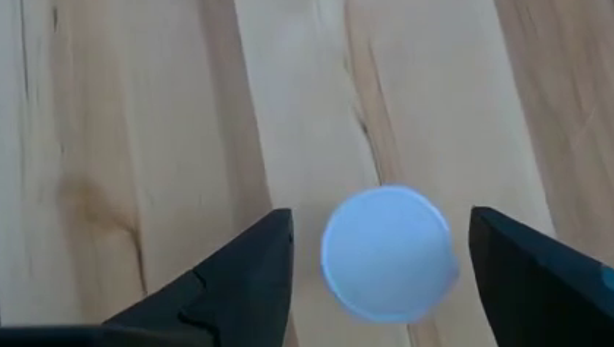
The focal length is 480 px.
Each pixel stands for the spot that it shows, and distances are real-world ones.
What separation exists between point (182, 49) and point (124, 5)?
27 mm

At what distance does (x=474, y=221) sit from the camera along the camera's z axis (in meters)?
0.102

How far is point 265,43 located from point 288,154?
0.130 ft

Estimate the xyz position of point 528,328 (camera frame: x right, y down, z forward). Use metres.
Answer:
(0.037, 0.026, 0.078)

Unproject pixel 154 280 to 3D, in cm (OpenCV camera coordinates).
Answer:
(-4.9, 3.5, 16.0)

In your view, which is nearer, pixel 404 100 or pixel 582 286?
pixel 582 286

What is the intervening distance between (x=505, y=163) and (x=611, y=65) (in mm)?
50

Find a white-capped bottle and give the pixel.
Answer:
[386,252]

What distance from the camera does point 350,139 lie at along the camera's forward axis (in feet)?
0.513

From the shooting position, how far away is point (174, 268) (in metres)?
0.160

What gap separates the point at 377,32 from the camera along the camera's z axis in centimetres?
15.8

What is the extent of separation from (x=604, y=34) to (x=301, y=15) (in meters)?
0.103

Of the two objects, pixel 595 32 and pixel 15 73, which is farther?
pixel 15 73

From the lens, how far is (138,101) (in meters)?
0.166

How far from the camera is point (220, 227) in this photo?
0.159 m

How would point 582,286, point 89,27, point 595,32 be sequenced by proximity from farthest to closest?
point 89,27, point 595,32, point 582,286

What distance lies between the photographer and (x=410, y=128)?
15.4 centimetres

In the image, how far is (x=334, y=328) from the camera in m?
0.153
